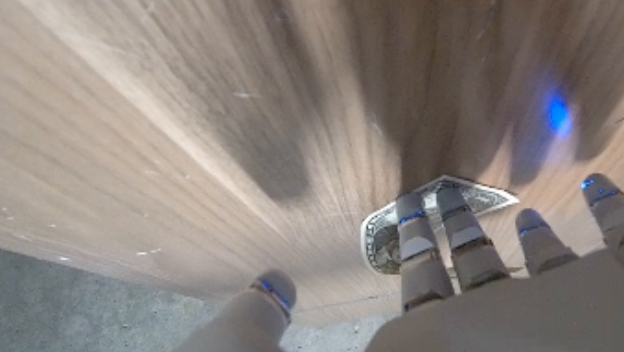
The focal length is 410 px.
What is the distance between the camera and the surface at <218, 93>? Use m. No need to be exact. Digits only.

0.10

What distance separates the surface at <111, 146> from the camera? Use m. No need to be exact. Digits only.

0.12

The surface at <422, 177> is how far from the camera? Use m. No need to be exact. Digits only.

0.14

